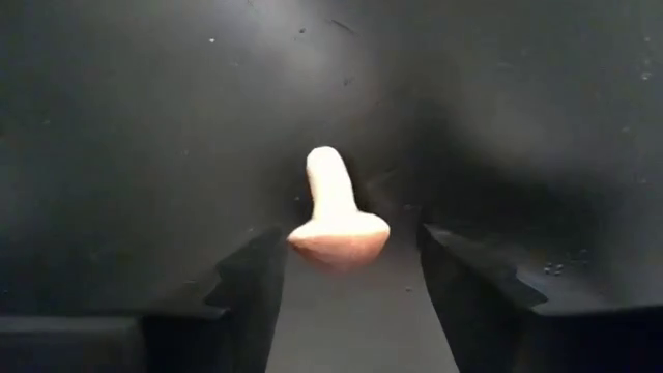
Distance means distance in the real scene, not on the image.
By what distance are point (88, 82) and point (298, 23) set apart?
0.09 m

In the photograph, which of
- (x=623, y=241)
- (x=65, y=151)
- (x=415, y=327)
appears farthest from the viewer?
(x=65, y=151)

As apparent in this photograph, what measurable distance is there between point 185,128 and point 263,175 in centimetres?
3.5

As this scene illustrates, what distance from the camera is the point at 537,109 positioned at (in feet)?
0.32

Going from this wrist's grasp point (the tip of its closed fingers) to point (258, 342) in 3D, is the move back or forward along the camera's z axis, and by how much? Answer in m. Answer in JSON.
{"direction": "back", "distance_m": 0.032}

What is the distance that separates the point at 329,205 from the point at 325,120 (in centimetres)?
3.1

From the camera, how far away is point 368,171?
0.11 m

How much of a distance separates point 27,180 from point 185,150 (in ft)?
0.28

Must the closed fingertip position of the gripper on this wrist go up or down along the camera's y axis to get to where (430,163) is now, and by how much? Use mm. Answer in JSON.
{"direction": "up", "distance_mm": 26}

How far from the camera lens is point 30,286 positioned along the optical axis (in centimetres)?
16.3

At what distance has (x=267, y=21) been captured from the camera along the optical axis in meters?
0.11

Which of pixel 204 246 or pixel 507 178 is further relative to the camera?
pixel 204 246

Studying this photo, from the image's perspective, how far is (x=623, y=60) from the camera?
0.09 metres

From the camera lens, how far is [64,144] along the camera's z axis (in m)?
0.14

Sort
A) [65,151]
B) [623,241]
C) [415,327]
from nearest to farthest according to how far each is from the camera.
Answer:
[623,241] < [415,327] < [65,151]

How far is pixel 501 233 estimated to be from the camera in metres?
0.11

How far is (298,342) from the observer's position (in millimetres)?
132

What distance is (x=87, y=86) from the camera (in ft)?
0.44

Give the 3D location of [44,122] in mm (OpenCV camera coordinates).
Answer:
(-122, -27, 143)

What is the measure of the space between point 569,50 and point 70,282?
0.706 feet

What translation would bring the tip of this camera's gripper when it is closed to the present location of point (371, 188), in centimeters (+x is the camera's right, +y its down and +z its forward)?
(0.3, -1.8, 0.5)

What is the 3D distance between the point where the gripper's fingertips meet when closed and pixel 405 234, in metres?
0.02

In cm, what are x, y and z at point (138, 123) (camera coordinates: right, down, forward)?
(-7.5, -2.4, 13.1)

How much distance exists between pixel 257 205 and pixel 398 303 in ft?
0.20

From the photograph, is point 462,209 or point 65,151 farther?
point 65,151

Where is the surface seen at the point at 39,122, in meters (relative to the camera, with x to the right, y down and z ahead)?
(-0.125, -0.027, 0.144)

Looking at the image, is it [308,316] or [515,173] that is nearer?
[515,173]
